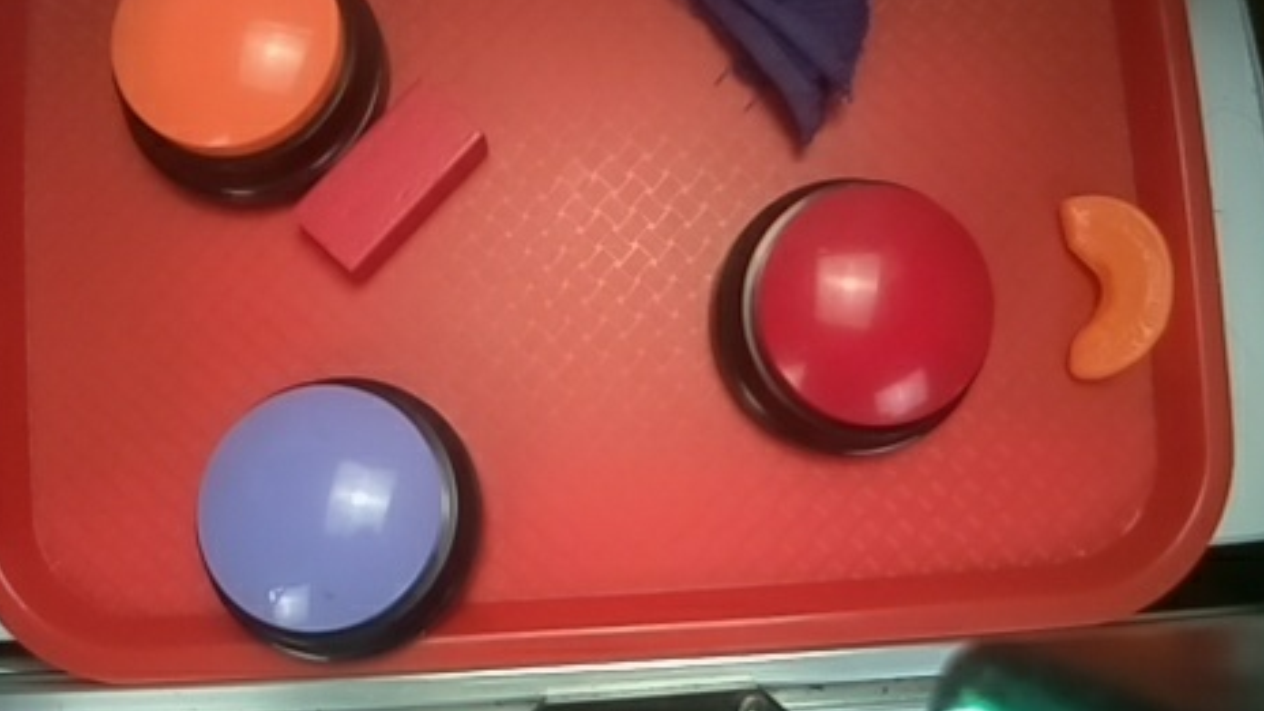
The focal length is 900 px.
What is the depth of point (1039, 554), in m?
0.298
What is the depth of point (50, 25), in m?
0.294
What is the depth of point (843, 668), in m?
0.291
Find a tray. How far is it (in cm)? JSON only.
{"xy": [581, 565], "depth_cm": 29.3}
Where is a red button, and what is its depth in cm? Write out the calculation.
Position in the image: (864, 309)
Endpoints: (769, 232), (970, 383)
Apparent size = √((970 − 769)² + (383 − 232)²) = 251 px
Real size ≈ 7.6 cm
Distance from the camera = focal length × real size ÷ apparent size = 900 × 7.6 ÷ 251 = 27.3 cm
